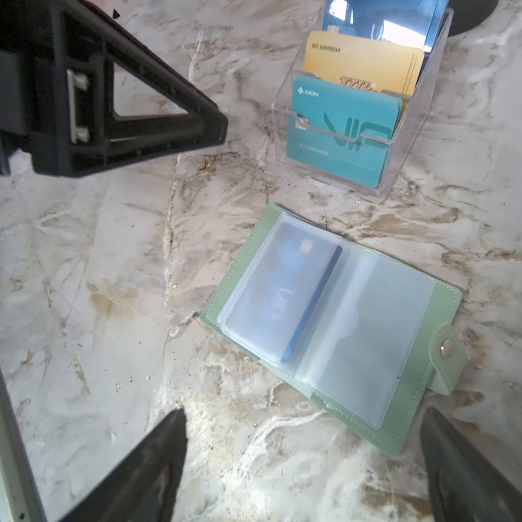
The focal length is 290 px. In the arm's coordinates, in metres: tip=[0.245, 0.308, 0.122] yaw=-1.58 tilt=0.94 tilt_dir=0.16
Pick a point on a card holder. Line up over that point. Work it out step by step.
Card holder: at (337, 316)
Going straight down, the gripper lands at: (337, 418)
Error right in the image ≈ 0.005 m
Error up in the image ≈ 0.057 m
Image right, in the arm's axes = (cos(yaw), sin(yaw)) = (cos(-1.58), sin(-1.58)) = (-0.009, -1.000)
Image up, in the arm's axes = (-sin(yaw), cos(yaw)) = (1.000, -0.009)
Move = error right × image right + error up × image up = 0.005 × (-0.009, -1.000) + 0.057 × (1.000, -0.009) = (0.057, -0.006) m
Target = tip + move = (0.245, 0.308) + (0.057, -0.006) = (0.302, 0.302) m
Length of the move = √(0.057² + (-0.006)²) = 0.057 m
Lined up already (within 0.02 m)? 0.057 ≥ 0.02, so no
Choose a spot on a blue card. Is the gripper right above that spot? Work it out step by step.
Blue card: at (349, 111)
Going straight down, the gripper lands at: (337, 418)
Error right in the image ≈ 0.026 m
Error up in the image ≈ 0.188 m
Image right, in the arm's axes = (cos(yaw), sin(yaw)) = (cos(-1.58), sin(-1.58)) = (-0.009, -1.000)
Image up, in the arm's axes = (-sin(yaw), cos(yaw)) = (1.000, -0.009)
Move = error right × image right + error up × image up = 0.026 × (-0.009, -1.000) + 0.188 × (1.000, -0.009) = (0.188, -0.028) m
Target = tip + move = (0.245, 0.308) + (0.188, -0.028) = (0.433, 0.280) m
Length of the move = √(0.188² + (-0.028)²) = 0.190 m
Lined up (within 0.02 m)? 0.190 ≥ 0.02, so no
